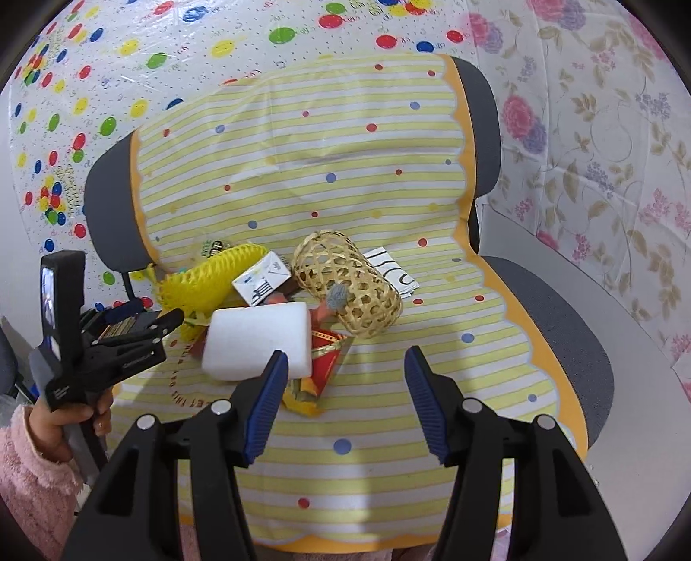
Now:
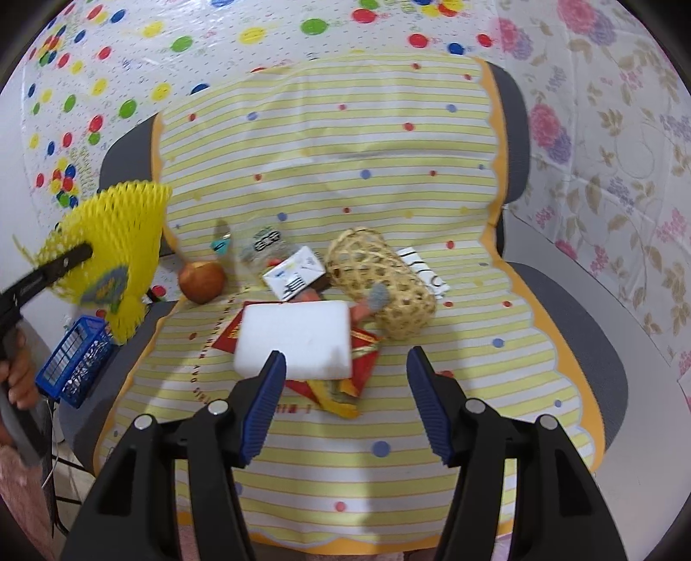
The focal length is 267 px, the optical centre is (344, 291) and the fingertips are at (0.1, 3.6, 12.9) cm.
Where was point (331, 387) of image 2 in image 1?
[293, 386]
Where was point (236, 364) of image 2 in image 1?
[204, 368]
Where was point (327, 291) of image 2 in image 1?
[297, 295]
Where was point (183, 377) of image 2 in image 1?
[163, 382]
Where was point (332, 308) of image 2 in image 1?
[292, 309]
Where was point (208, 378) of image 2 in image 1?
[185, 381]
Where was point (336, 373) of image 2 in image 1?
[297, 373]
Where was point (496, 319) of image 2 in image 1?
[467, 314]
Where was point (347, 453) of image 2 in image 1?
[309, 450]
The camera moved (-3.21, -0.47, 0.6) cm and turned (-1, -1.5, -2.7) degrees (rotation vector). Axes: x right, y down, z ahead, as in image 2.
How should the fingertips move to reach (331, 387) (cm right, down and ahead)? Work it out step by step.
Same point in image 1: (293, 386)
Lens distortion: too large to triangulate
Estimated depth ~ 22.5 cm
Right of the camera ~ -1.2 cm
Down from the camera ~ 8.5 cm
Offset = (right, down, depth) - fingertips = (-1.2, 8.5, 22.5) - (0.1, 3.6, 12.9) = (-1.3, 4.9, 9.6) cm
Would closing now pinch that exact spot? no
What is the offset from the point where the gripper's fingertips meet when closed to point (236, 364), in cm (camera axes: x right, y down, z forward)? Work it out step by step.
Same point in image 1: (204, 368)
Lens distortion: too large to triangulate
Estimated depth ~ 21.1 cm
Right of the camera ~ -9.4 cm
Down from the camera ~ 6.3 cm
Offset = (right, down, depth) - fingertips = (-9.4, 6.3, 21.1) - (0.1, 3.6, 12.9) = (-9.5, 2.7, 8.2) cm
Would closing now pinch that exact spot? no
